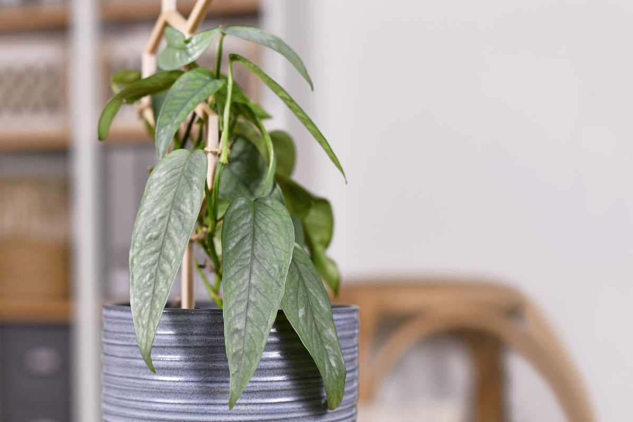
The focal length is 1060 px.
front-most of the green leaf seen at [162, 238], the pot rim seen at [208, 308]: green leaf
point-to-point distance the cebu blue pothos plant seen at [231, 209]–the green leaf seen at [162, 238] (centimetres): 4.0
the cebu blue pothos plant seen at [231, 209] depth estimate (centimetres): 52.6
